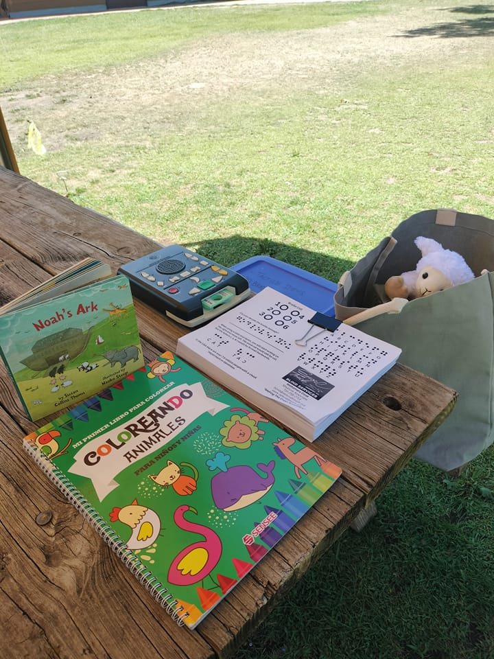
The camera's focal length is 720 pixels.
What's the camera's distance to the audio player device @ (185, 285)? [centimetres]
Maybe 97.9 centimetres.
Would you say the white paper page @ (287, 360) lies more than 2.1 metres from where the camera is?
no
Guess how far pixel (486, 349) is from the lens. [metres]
1.047 metres, roughly.
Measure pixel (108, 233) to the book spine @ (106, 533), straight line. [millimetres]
Roughly 631 millimetres.
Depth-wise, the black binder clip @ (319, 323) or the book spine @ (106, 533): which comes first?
Going with the book spine.
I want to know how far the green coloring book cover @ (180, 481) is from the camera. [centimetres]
72.9 centimetres or so.
